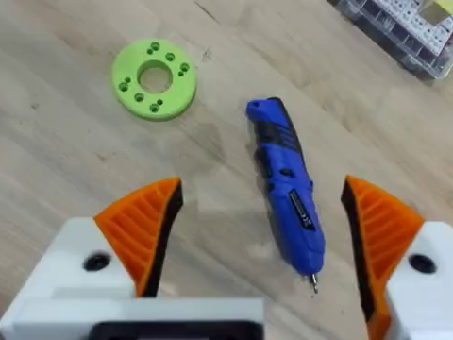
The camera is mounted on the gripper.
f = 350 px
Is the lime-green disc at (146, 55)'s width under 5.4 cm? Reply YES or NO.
NO
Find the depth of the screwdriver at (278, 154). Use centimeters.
37.3 cm
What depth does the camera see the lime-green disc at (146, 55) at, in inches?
14.8 in
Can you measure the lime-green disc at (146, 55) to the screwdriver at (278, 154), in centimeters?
18.0 cm
